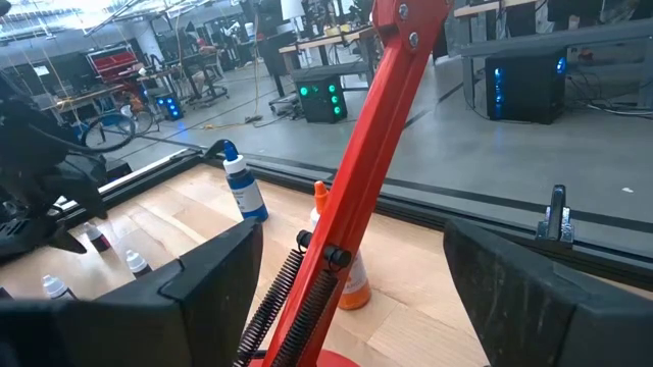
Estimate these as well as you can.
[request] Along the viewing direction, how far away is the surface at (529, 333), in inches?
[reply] Looks like 3 in.
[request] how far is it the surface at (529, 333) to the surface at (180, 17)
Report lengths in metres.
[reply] Around 4.65 m, point to point.
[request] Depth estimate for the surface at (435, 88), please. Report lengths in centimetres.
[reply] Its depth is about 378 cm.
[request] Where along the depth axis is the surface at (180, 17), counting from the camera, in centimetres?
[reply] Somewhere near 388 cm.
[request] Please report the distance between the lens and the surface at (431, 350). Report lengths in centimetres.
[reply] 24 cm.
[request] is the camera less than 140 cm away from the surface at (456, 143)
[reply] No
